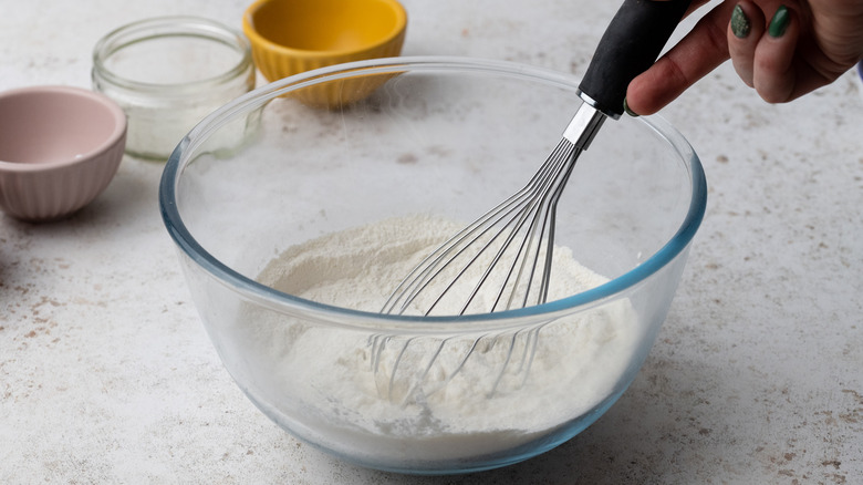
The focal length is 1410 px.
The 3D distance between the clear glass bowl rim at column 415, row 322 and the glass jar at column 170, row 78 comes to 45.7 centimetres.
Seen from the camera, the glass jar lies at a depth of 91.7 centimetres.
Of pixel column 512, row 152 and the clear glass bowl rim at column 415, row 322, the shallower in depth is the clear glass bowl rim at column 415, row 322.
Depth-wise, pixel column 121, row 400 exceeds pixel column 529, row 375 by 9.8 centimetres.
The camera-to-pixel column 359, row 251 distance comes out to 66.9 centimetres.
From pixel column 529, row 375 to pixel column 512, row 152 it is 20.7 centimetres.
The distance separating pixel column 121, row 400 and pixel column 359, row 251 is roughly 13.0 centimetres.
